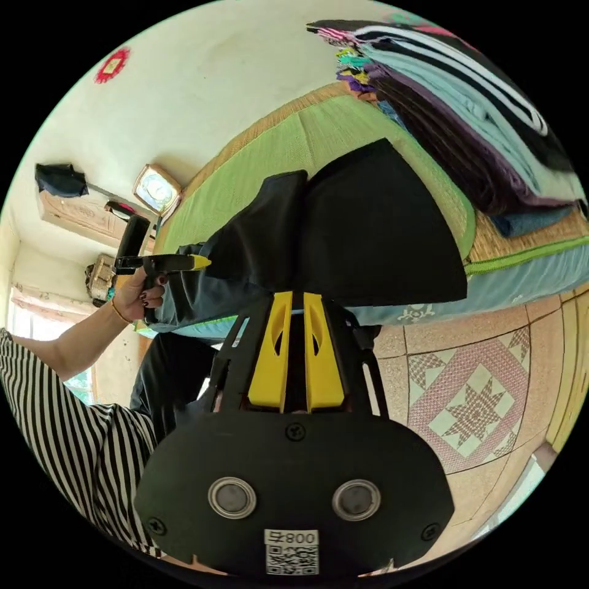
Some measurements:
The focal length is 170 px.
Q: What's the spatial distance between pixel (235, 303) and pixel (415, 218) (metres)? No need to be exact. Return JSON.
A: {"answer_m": 0.32}
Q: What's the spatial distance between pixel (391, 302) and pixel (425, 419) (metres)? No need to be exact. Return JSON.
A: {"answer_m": 0.73}
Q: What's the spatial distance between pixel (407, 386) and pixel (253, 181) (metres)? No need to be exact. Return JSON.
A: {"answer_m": 0.92}
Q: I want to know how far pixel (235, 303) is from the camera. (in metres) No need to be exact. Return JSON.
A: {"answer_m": 0.31}
